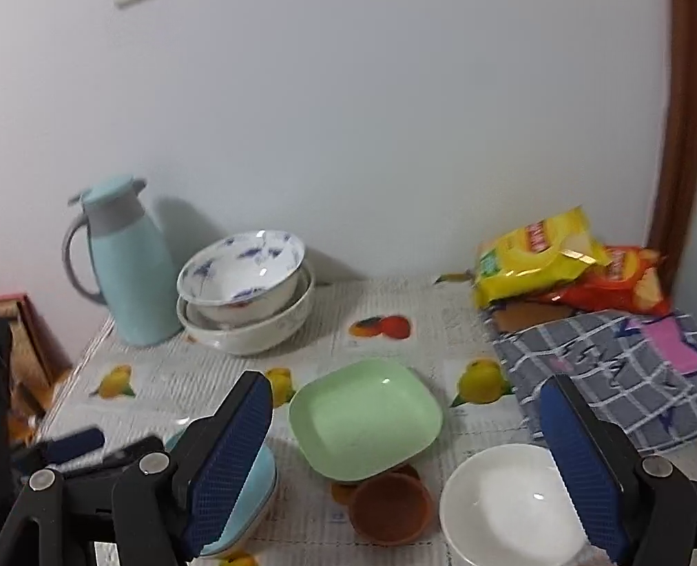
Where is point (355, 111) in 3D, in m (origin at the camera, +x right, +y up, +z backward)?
(0.005, 0.234, -0.551)

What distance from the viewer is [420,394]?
1.443ft

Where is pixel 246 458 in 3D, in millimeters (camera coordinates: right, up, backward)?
(-27, -44, -99)

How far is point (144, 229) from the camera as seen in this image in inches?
21.51

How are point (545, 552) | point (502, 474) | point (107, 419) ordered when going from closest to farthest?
1. point (545, 552)
2. point (502, 474)
3. point (107, 419)

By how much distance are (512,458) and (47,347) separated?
99.3 centimetres

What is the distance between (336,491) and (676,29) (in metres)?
0.76

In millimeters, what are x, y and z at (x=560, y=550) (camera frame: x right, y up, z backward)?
(156, -212, -251)

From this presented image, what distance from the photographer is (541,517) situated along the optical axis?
0.30 metres

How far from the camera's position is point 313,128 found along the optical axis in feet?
1.85

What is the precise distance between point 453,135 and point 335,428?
416mm

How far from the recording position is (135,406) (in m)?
0.49

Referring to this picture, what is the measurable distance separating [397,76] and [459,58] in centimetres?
8.7

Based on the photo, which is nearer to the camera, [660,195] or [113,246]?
[113,246]

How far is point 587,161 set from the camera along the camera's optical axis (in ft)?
1.84

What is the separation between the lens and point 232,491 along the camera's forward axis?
0.09 metres

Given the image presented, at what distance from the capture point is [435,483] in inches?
14.28

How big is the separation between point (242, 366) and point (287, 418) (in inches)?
4.48

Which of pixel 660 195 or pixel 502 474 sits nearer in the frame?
pixel 502 474

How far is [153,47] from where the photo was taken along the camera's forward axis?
19.56 inches

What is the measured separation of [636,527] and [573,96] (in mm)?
617

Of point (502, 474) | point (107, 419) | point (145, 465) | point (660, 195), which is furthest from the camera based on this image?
point (660, 195)

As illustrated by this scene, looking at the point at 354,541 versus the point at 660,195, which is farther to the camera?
the point at 660,195
